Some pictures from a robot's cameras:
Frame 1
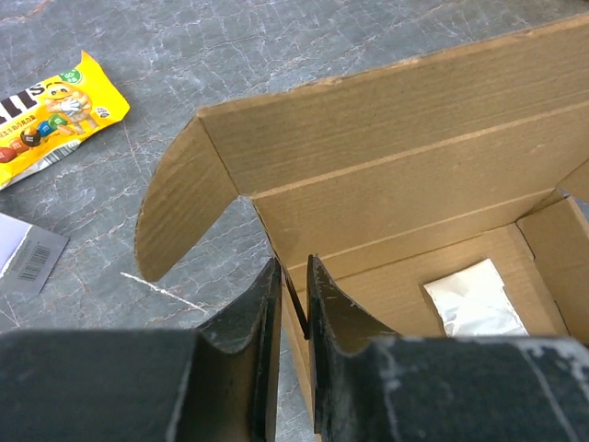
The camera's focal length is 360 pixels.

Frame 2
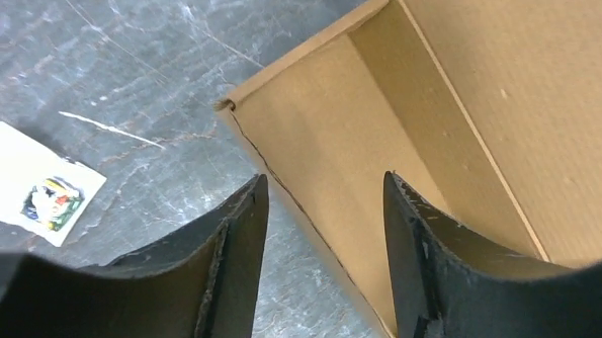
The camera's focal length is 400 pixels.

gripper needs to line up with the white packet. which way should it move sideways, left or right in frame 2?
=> Left.
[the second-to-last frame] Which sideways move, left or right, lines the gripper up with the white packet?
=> Right.
